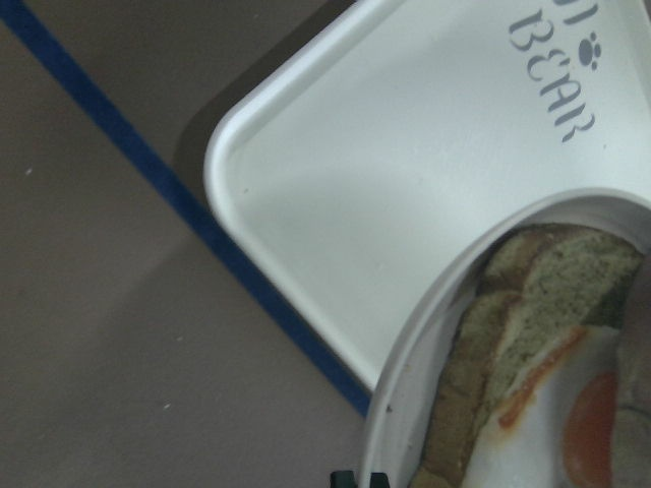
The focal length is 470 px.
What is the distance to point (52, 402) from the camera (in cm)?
18.9

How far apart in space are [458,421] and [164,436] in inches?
5.08

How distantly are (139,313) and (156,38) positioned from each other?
0.111 m

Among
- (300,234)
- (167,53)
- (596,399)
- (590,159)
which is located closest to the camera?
(596,399)

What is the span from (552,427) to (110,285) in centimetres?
17.5

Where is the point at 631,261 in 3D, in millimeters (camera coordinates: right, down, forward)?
(108, 5, 168)

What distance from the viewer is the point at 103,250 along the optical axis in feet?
0.618

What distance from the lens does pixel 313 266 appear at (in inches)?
8.88

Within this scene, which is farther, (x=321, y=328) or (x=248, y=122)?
(x=321, y=328)

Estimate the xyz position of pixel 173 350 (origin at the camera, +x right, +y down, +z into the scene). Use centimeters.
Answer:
(-6.6, 4.5, 20.5)

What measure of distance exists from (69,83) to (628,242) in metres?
0.213

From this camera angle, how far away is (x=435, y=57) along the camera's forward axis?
0.236 m

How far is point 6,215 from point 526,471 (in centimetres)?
20.7

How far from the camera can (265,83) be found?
20.1 cm

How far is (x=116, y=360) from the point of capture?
197mm

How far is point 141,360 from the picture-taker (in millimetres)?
201

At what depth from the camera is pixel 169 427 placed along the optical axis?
210 millimetres

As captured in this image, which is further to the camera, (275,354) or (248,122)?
(275,354)

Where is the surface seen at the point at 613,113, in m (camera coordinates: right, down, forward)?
(0.179, -0.083, 0.294)

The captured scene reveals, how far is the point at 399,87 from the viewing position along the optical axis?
23.0cm

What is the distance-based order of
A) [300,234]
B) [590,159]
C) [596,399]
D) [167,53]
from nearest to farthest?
[596,399] < [167,53] < [300,234] < [590,159]

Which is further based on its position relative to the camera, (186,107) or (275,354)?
(275,354)

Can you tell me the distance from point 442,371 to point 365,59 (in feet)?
0.471
